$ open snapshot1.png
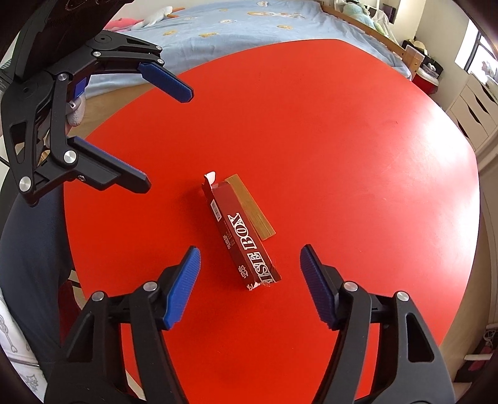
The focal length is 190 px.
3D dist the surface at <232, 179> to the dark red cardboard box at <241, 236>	0.052 metres
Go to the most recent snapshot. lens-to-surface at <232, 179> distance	0.160 metres
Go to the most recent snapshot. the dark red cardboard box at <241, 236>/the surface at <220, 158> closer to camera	the dark red cardboard box at <241, 236>
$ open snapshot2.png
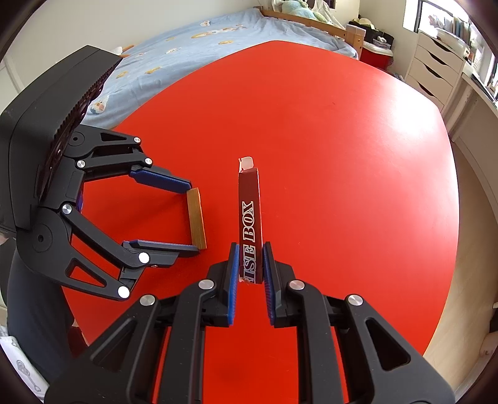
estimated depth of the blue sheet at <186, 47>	0.686 metres
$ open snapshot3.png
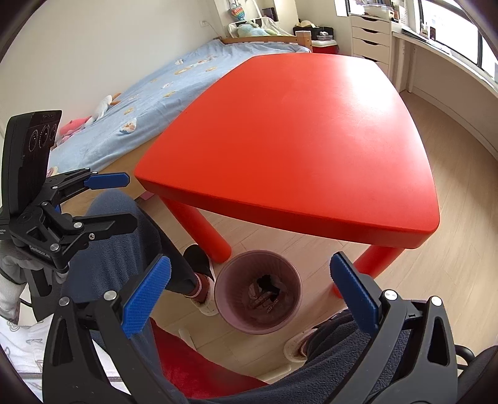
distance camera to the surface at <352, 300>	0.077 metres
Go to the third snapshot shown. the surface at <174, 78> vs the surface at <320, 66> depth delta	0.563 metres
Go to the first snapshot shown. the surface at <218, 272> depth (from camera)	0.135 metres
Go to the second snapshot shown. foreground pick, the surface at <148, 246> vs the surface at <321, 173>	the surface at <148, 246>
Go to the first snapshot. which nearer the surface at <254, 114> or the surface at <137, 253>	the surface at <137, 253>
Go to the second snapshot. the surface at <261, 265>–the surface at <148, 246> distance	0.075 metres
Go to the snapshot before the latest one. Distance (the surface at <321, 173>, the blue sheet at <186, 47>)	0.980 metres
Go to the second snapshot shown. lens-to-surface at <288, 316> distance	0.065 metres
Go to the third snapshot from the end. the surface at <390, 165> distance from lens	0.174 metres
